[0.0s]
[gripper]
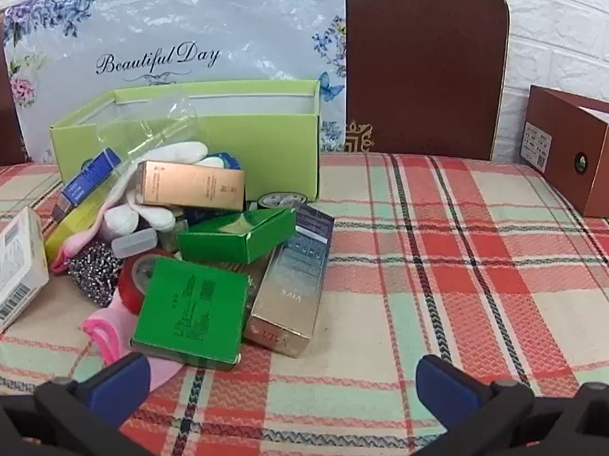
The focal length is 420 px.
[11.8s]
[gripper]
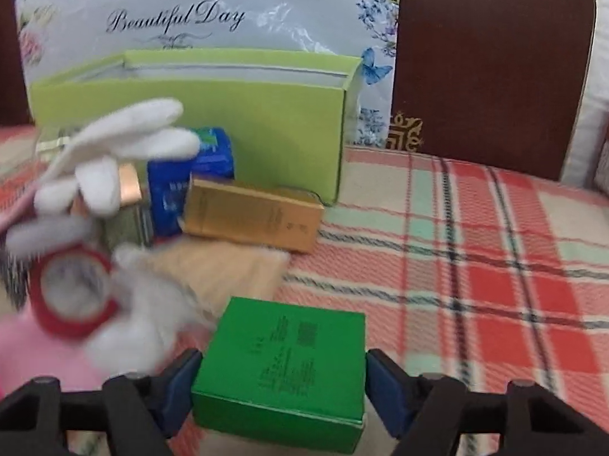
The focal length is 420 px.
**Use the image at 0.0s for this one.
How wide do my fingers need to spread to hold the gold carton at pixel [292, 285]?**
Close to 3.9 centimeters.

